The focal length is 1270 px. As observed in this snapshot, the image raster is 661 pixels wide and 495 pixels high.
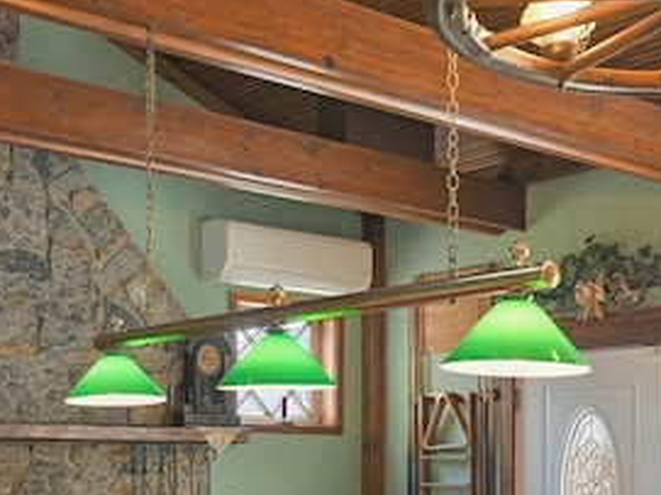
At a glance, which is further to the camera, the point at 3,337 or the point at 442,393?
the point at 442,393

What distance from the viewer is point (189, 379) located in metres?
6.01

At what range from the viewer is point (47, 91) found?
4950mm

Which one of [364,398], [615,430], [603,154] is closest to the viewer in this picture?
[603,154]

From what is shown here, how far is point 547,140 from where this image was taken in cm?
485

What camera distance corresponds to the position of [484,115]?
458 centimetres

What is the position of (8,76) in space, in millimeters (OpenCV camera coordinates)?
(-1206, -635, 4848)

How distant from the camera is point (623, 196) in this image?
6.18 m

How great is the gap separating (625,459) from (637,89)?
3.91m

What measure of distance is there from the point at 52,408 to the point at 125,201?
1.18 meters

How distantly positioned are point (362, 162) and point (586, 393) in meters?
1.60

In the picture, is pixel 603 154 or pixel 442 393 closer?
pixel 603 154

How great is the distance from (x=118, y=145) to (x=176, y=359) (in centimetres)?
133

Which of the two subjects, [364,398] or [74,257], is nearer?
[74,257]

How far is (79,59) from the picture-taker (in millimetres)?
6136

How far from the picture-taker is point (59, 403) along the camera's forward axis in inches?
222

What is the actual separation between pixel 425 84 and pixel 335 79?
39cm

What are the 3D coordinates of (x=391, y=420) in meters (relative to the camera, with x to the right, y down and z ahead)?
(0.34, 0.98, 7.11)

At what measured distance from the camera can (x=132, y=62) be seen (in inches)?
250

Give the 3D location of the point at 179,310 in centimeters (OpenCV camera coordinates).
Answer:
(-72, 30, 602)

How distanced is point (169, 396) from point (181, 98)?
5.13ft

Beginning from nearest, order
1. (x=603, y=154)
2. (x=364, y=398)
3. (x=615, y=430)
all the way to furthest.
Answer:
1. (x=603, y=154)
2. (x=615, y=430)
3. (x=364, y=398)

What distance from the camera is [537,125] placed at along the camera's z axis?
4776 mm
